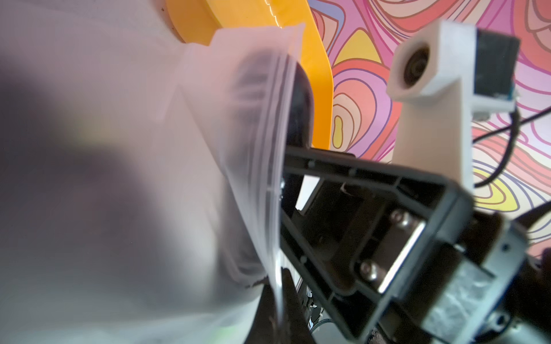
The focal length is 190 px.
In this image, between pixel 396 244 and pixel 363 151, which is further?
pixel 363 151

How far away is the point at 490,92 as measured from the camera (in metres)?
0.097

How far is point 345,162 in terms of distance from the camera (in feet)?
0.269

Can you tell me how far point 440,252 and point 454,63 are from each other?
0.281ft

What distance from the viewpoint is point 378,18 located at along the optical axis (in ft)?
1.492

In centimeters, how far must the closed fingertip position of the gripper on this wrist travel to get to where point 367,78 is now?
54.8

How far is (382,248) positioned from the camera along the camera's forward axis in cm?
8.3

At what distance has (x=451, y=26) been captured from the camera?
9.5 centimetres

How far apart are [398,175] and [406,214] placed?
16 millimetres

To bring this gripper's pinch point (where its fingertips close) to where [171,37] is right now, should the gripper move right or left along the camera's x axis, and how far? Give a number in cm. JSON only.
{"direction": "left", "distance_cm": 11.0}

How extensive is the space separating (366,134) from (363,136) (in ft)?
0.035

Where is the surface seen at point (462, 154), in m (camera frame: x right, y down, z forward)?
(0.088, -0.006, 0.091)

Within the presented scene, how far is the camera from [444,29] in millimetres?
95

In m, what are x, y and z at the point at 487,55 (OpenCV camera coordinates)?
(0.104, -0.053, 0.095)

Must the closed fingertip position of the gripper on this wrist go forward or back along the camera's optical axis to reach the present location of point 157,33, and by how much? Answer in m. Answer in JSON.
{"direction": "forward", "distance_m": 0.093}

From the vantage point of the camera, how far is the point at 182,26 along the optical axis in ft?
0.647

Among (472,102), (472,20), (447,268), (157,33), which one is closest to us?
(447,268)

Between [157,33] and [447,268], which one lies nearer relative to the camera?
[447,268]

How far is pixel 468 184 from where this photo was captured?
89mm

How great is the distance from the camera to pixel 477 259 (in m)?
0.075

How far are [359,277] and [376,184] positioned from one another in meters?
0.037

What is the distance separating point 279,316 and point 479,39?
0.148 m

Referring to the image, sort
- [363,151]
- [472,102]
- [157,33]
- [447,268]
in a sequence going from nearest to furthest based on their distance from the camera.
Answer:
[447,268], [472,102], [157,33], [363,151]

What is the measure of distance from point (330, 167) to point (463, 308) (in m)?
0.072

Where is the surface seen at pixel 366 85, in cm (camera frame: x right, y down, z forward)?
(23.9, -20.9, 51.2)

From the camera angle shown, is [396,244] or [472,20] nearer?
[396,244]

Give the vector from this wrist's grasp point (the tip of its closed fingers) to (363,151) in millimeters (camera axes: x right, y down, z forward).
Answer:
(259, -98, 479)
